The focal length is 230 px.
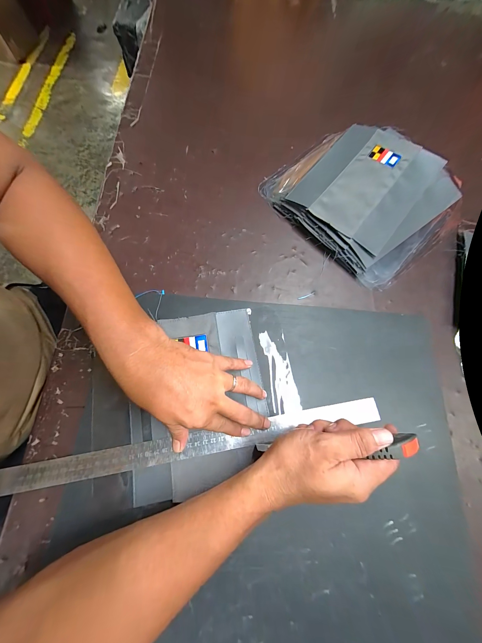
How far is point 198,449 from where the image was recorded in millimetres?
287

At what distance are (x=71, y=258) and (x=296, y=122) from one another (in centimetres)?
122.2

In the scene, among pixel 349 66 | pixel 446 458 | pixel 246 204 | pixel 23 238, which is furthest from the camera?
pixel 349 66

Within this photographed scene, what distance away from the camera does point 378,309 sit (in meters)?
0.355

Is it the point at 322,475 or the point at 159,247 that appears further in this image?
the point at 159,247

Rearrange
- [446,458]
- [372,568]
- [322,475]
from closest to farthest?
[322,475] → [372,568] → [446,458]

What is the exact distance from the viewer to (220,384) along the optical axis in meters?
0.251

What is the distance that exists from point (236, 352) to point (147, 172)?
0.371 m

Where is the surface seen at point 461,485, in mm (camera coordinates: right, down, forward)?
(276, 205, 289)

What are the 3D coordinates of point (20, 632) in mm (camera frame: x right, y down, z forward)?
(-161, 227, 169)

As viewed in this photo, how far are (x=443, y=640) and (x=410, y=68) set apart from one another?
3.323 feet

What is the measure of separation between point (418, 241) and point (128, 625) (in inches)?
22.31

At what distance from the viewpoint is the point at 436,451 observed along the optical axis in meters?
0.298

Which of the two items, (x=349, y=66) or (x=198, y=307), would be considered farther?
(x=349, y=66)

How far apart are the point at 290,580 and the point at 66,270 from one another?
0.404m

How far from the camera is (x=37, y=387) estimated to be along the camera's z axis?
0.324 metres

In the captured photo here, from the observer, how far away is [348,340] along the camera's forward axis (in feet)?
1.112

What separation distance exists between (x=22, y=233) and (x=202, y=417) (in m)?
0.255

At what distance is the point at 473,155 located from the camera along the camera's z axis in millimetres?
442

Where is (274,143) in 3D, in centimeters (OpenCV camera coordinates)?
(16.2, -86.7, 112.6)

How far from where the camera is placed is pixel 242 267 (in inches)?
14.50

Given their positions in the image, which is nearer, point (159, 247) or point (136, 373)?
point (136, 373)

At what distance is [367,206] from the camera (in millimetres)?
375
